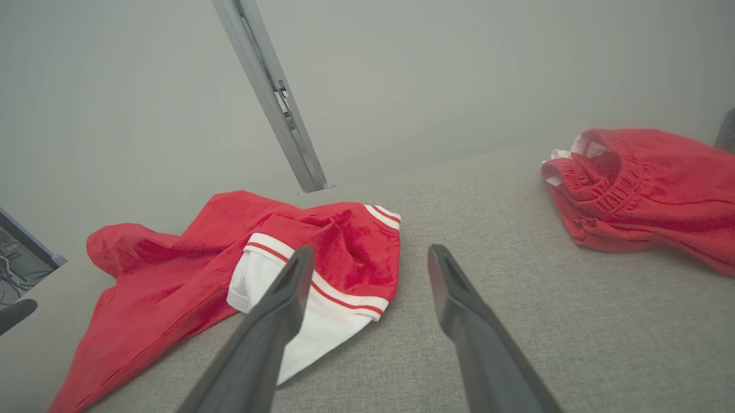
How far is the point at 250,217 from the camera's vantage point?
0.984ft

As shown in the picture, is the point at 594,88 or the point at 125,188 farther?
the point at 125,188

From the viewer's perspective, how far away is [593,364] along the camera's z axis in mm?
157

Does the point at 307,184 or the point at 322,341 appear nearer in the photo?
the point at 322,341

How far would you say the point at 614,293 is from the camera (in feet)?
0.609

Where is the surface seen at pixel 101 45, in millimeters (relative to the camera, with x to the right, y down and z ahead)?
(-553, -383, 556)

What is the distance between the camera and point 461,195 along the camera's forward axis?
1.066ft

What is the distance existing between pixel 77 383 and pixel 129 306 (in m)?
0.083

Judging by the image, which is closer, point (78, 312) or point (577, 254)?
point (577, 254)

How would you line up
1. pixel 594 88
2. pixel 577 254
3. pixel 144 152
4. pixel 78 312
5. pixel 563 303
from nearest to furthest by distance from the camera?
pixel 563 303, pixel 577 254, pixel 78 312, pixel 594 88, pixel 144 152

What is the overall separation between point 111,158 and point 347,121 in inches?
24.51

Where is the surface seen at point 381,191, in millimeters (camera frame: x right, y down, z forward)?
(19, -51, 388)

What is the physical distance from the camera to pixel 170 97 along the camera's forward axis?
0.619 metres

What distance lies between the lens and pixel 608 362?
156 mm

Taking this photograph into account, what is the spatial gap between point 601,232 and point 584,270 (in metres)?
0.030

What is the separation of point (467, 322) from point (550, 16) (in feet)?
2.230

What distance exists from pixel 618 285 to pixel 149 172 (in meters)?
0.946

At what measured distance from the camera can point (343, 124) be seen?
0.657 metres

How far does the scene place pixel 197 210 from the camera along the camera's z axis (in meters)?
0.800

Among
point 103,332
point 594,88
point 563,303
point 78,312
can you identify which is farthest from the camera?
point 594,88

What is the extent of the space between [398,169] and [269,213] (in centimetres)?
48.3

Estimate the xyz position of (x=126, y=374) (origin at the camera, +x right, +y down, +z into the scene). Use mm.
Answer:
(-197, 119, 224)

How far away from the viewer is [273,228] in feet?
0.795
